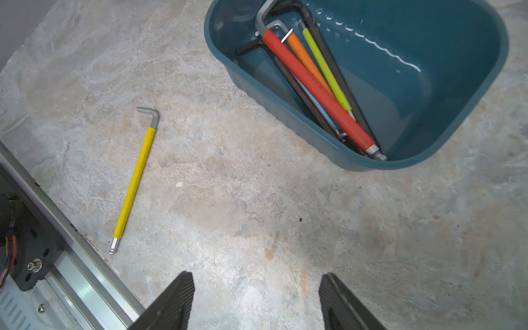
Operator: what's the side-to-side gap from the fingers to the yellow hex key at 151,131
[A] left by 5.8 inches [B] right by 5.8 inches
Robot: A
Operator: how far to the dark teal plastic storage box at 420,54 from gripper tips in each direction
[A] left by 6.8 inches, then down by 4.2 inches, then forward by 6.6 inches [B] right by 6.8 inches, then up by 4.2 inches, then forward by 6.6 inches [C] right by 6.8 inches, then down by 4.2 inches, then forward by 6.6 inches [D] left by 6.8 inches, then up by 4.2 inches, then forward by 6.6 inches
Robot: B
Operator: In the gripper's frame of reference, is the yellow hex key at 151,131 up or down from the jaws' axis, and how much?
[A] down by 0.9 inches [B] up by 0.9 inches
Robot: B
